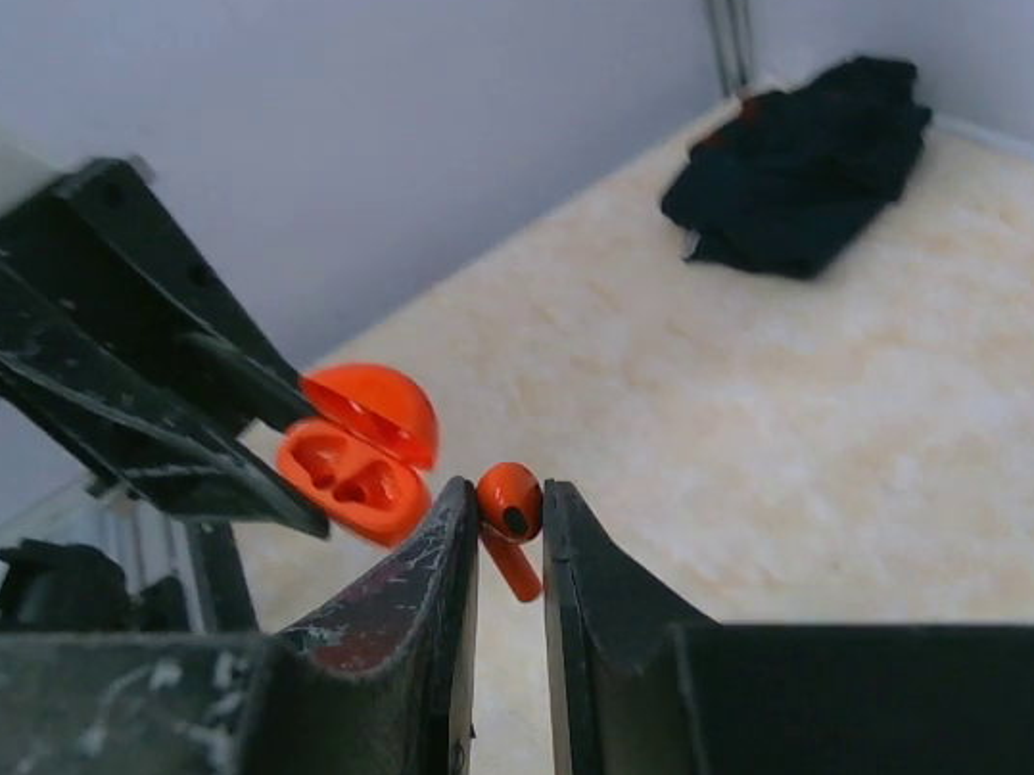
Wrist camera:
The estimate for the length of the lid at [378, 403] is 1.5 in.
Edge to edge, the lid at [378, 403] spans 0.9 in.
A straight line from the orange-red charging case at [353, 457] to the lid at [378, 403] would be 0.7 in long.
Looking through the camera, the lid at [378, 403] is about 7.8 in away.
